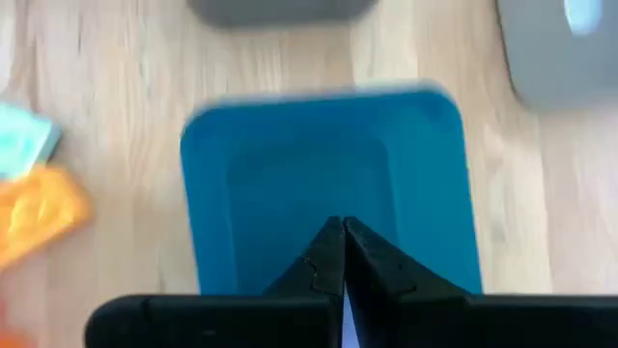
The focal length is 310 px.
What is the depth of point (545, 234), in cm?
23.0
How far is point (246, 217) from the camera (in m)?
0.191
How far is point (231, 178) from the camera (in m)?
0.190
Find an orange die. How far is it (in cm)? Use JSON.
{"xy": [43, 202], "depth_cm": 15.5}
